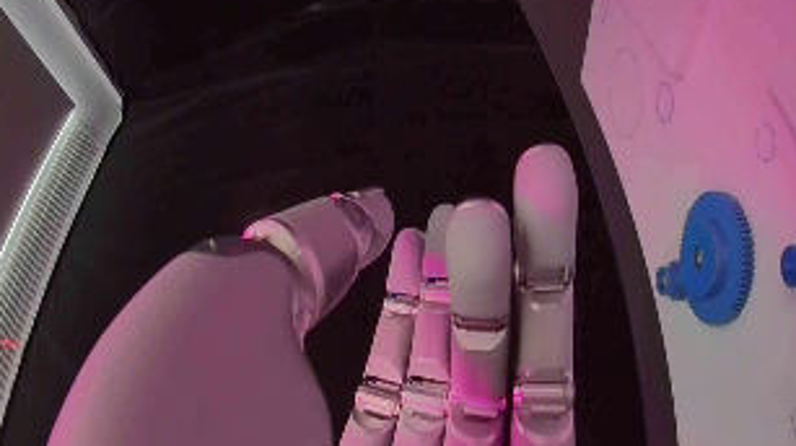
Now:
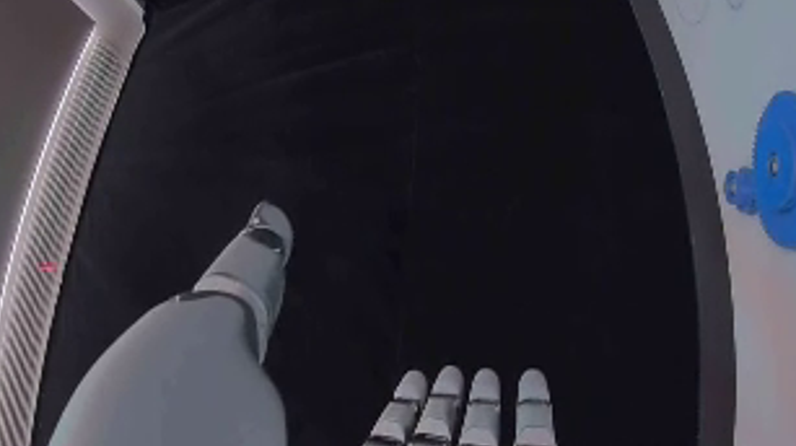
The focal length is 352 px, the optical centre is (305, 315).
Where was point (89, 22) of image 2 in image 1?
[69, 103]
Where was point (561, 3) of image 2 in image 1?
[512, 116]
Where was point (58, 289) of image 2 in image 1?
[16, 368]
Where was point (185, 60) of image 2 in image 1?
[158, 156]
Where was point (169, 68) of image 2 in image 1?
[143, 161]
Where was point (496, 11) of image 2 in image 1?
[453, 126]
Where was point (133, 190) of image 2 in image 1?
[100, 279]
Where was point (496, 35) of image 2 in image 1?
[452, 148]
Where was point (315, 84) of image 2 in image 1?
[281, 192]
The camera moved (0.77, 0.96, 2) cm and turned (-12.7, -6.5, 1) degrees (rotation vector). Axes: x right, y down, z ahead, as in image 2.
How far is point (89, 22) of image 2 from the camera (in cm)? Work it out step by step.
Match in image 1: (69, 103)
Lens distortion: too large to triangulate
Depth ~ 138.3 cm
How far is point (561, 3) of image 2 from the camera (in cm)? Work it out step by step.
Match in image 1: (512, 116)
Lens distortion: too large to triangulate
Depth ~ 54.7 cm
